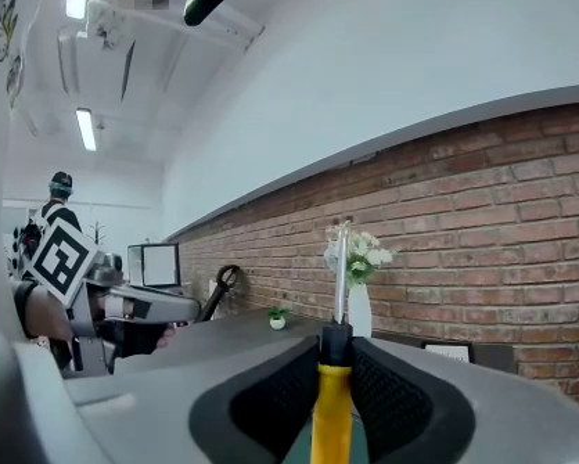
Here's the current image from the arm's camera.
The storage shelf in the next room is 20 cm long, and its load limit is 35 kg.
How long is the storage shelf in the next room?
20 cm
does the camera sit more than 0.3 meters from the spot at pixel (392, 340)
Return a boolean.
True
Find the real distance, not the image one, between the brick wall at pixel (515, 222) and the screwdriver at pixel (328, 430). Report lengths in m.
0.661 meters.
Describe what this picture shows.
Dark gripper fingers hold a tool with a yellow handle and a metal shaft above a grey table, with a brick wall behind and a person and another device with a black-and-white marker on the left.
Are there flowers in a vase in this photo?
Yes, pale flowers.
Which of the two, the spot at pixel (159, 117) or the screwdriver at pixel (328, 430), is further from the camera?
The spot at pixel (159, 117).
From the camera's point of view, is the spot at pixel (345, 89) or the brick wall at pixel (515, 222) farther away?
The spot at pixel (345, 89).
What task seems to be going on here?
A gripper seems to be holding or moving a screwdriver over a table.
